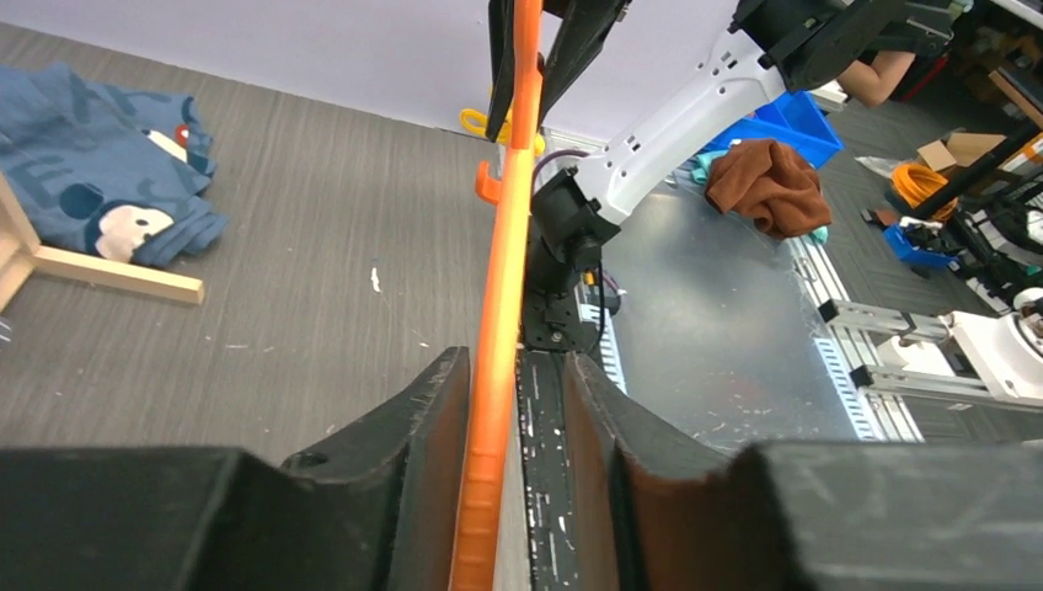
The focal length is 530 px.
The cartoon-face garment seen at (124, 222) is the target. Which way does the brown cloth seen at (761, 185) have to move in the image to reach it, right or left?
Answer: left
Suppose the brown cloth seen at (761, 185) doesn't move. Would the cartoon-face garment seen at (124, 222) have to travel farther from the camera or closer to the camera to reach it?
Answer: farther
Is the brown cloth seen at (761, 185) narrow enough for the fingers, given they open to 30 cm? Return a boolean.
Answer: true
